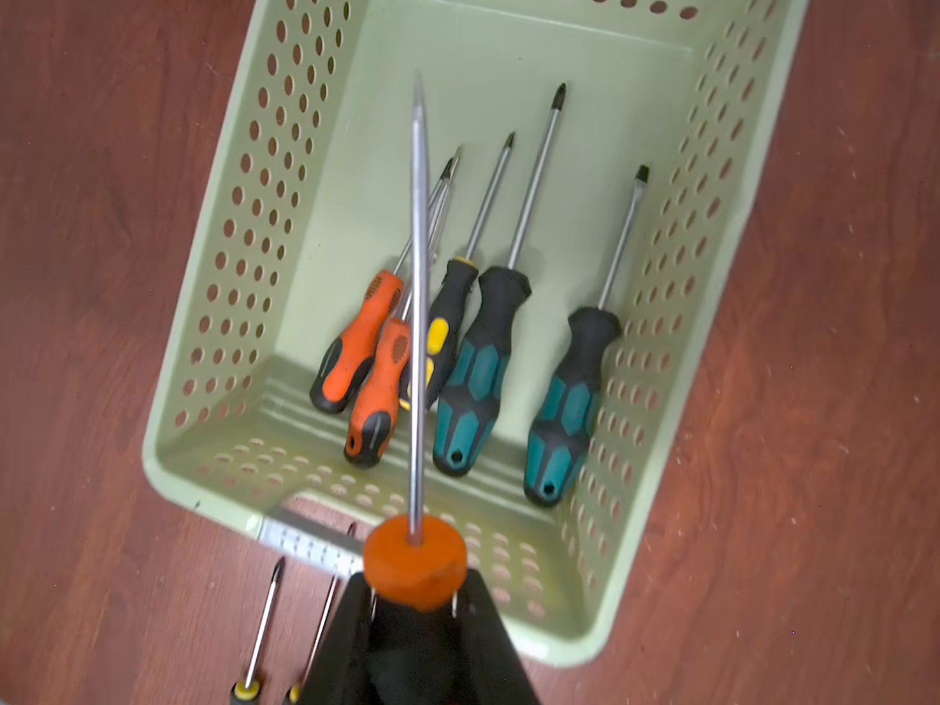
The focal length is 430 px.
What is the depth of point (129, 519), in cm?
29.3
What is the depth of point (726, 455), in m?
0.234
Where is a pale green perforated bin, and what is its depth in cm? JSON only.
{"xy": [670, 52], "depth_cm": 23.6}
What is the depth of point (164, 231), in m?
0.289
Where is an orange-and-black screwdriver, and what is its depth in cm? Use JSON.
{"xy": [347, 361], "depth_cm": 24.1}
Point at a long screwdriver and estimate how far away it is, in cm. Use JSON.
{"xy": [559, 437], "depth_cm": 21.6}
